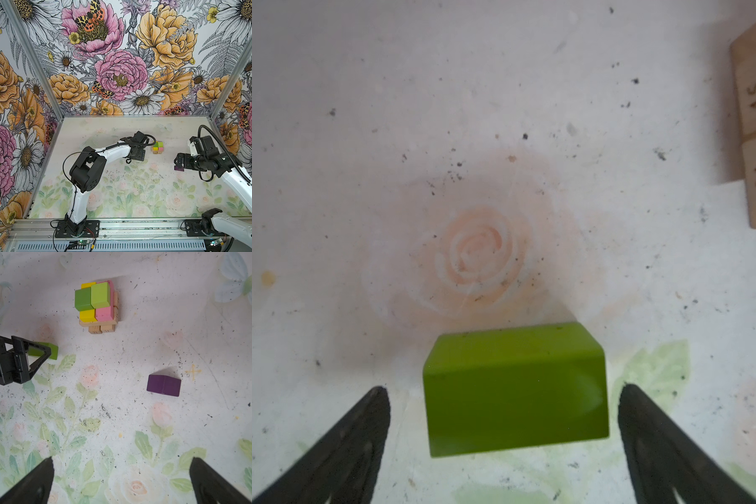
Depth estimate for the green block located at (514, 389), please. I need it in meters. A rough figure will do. ~0.09 m
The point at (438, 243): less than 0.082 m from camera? No
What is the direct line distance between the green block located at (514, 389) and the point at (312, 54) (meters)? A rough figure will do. ~0.14 m
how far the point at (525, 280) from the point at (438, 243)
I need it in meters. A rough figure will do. ~0.04 m
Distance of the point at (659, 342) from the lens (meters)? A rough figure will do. ~0.12 m
